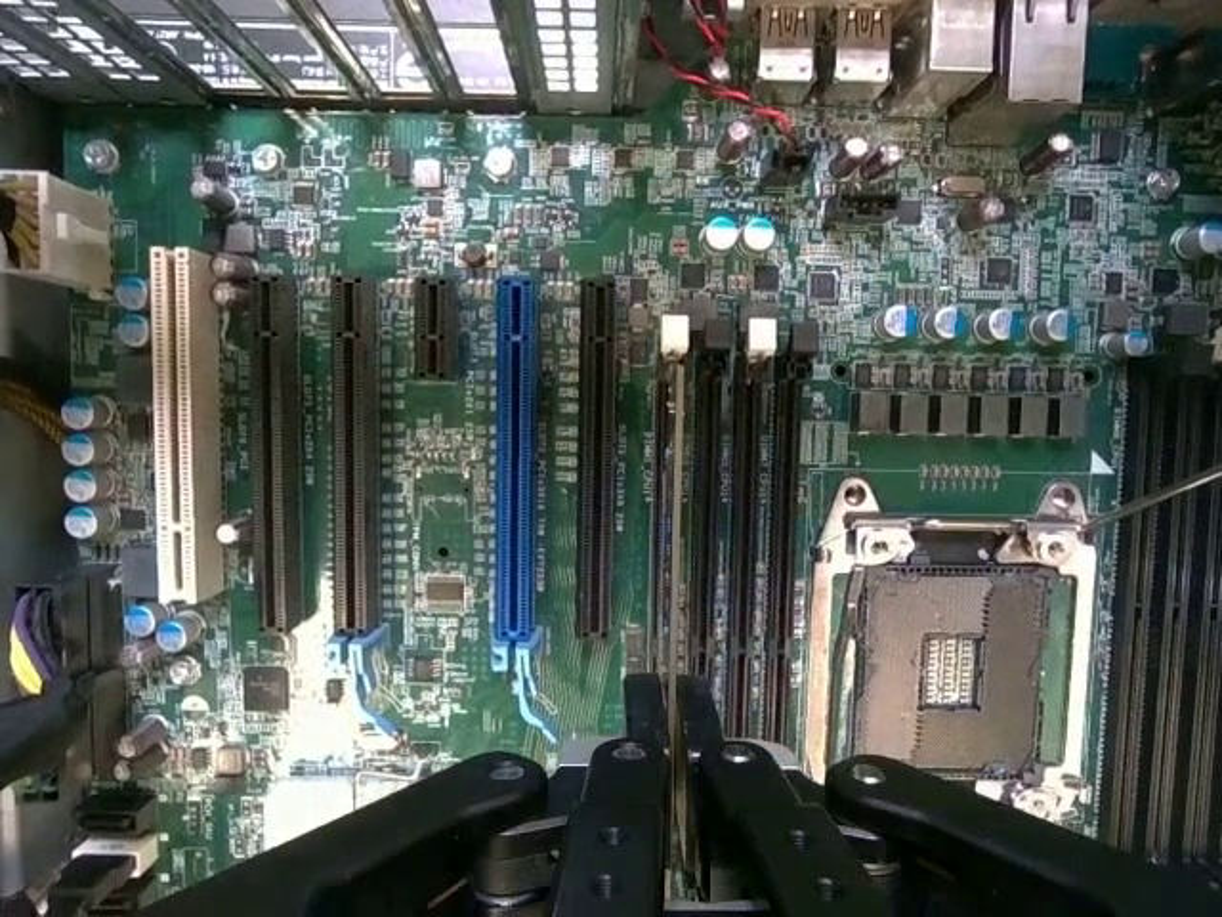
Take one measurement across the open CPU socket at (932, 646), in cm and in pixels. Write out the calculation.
True span: about 7.7 cm
Edges: (808, 642), (1090, 652)
Span in pixels = sqrt((1090 - 808)^2 + (652 - 642)^2) = 282 px
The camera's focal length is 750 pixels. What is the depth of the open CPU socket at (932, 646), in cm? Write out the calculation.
Distance from the camera = focal length * true span / span in pixels = 750 * 7.7 / 282 = 20.5 cm
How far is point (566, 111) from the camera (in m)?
0.188
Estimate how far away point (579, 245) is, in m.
0.192
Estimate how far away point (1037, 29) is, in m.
0.160
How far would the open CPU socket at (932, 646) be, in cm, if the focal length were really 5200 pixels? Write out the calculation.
Distance from the camera = focal length * true span / span in pixels = 5200 * 7.7 / 282 = 142.0 cm
